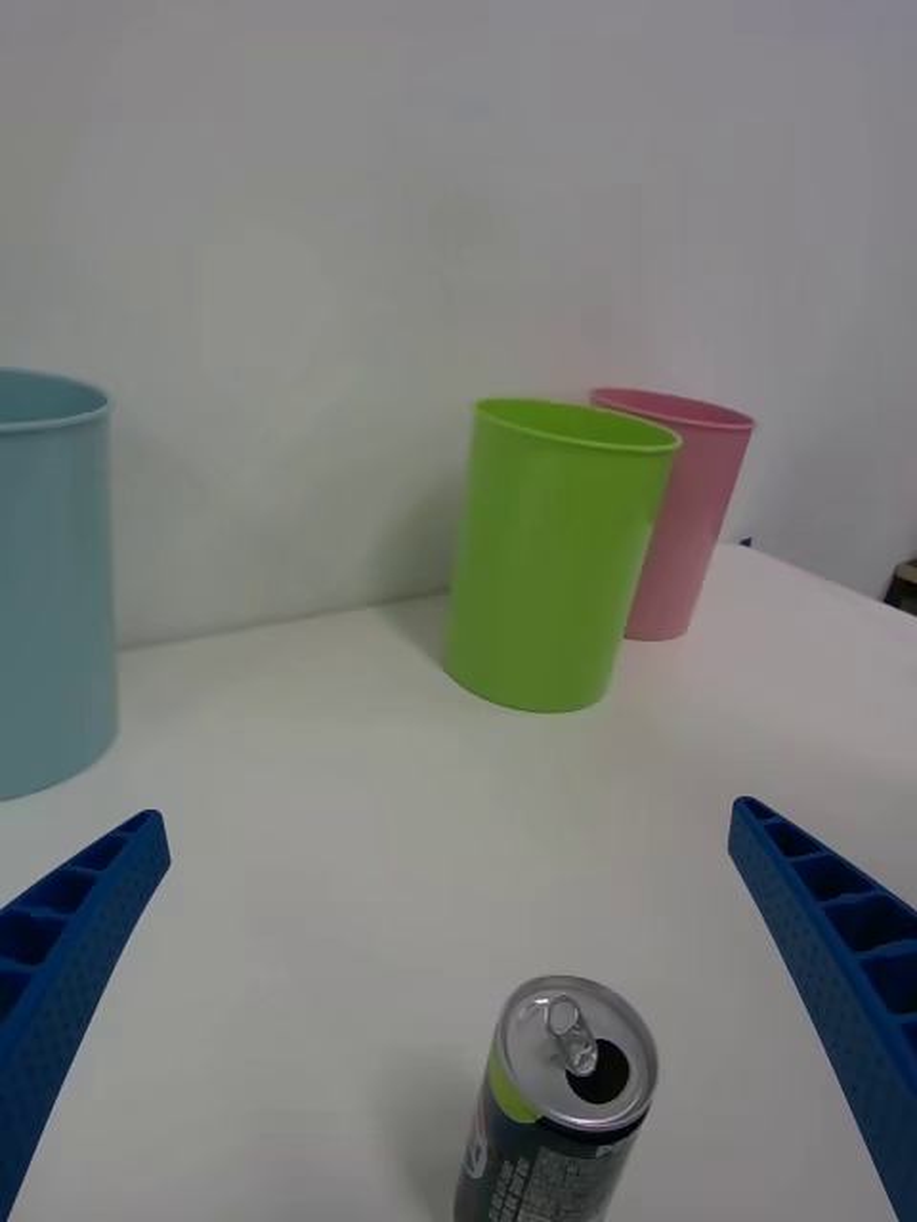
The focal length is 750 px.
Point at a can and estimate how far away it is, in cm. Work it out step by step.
Location: (556, 1117)
Edge pixels: (479, 1090), (638, 1130)
Span in pixels = sqrt((638 - 479)^2 + (1130 - 1090)^2) = 164 px
Actual span ≈ 5.2 cm
Distance = focal length * actual span / span in pixels = 750 * 5.2 / 164 = 23.8 cm
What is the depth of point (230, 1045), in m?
0.33
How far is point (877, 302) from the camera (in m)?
1.03
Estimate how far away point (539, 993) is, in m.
0.26
